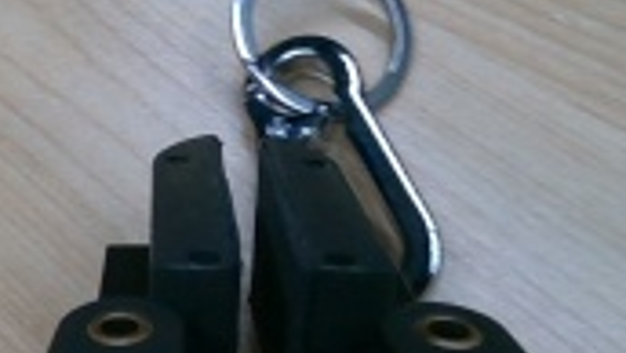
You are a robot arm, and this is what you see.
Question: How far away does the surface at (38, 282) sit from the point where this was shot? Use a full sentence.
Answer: The surface at (38, 282) is at a depth of 11.2 centimetres.

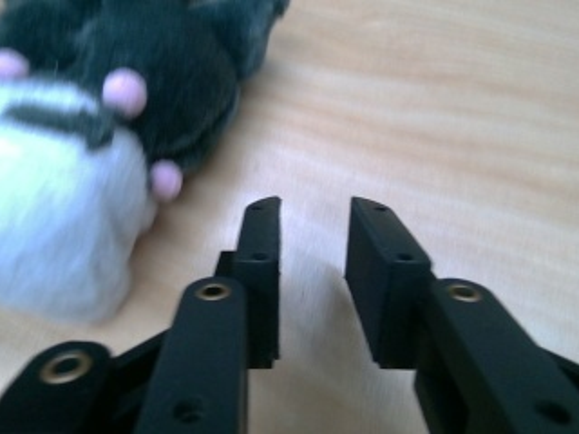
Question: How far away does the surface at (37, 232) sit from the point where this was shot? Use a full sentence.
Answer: The surface at (37, 232) is at a depth of 7.4 centimetres.

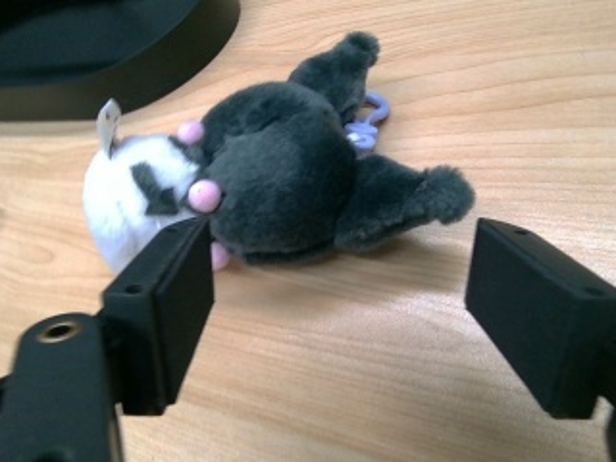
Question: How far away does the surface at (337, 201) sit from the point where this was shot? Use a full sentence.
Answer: The surface at (337, 201) is at a depth of 13.6 centimetres.

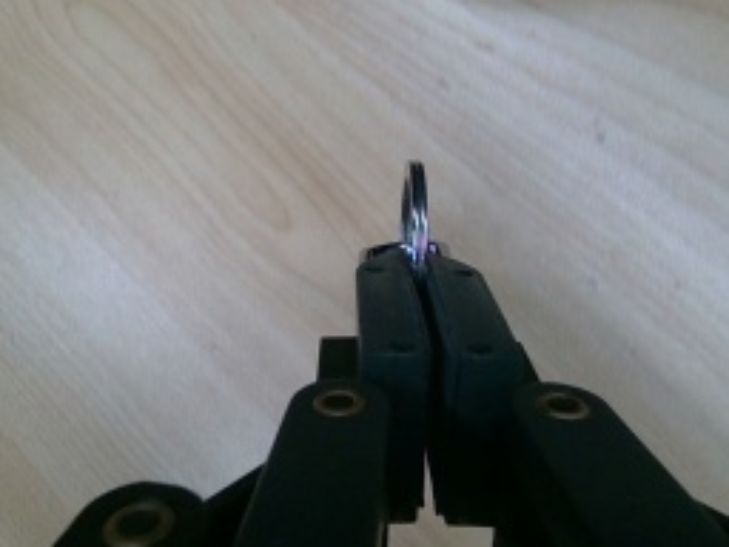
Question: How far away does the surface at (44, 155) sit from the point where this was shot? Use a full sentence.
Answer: The surface at (44, 155) is at a depth of 19.1 centimetres.

